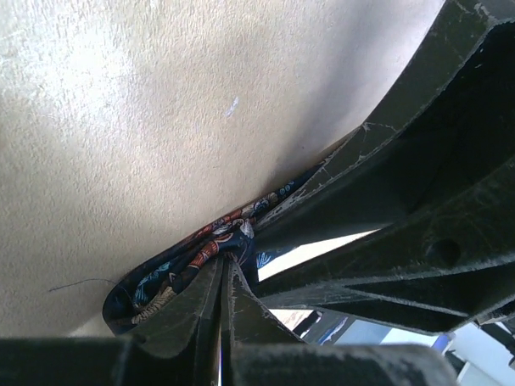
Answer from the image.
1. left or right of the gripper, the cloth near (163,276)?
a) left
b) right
a
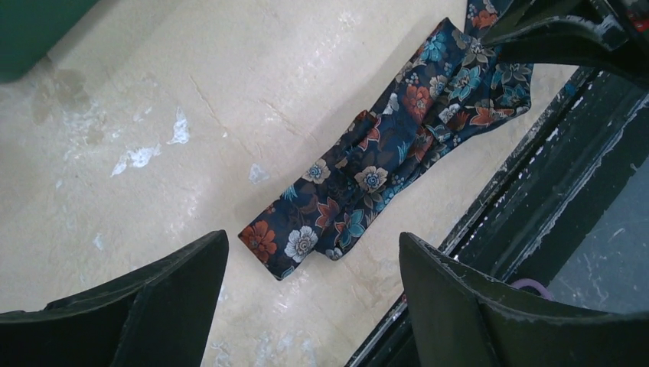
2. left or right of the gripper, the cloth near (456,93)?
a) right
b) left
a
